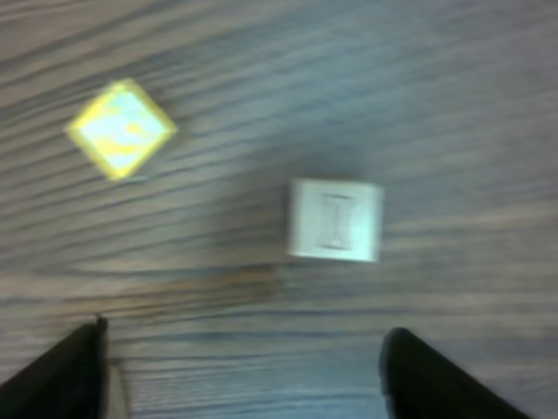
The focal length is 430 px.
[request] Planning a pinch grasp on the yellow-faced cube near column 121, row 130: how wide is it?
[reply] 3.3 cm
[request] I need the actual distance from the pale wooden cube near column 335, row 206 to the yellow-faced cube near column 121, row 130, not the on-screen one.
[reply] 8.7 cm
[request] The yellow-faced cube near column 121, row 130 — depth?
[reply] 16.5 cm
